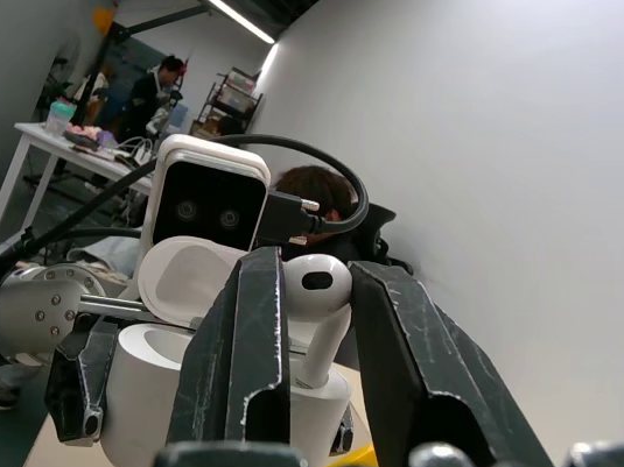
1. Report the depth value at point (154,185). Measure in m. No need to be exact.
0.18 m
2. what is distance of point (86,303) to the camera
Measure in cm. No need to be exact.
15 cm
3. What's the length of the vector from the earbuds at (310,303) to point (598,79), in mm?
1193 mm
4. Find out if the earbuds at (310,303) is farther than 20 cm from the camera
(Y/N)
N
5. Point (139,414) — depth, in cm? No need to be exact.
11 cm
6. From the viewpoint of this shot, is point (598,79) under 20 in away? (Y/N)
N
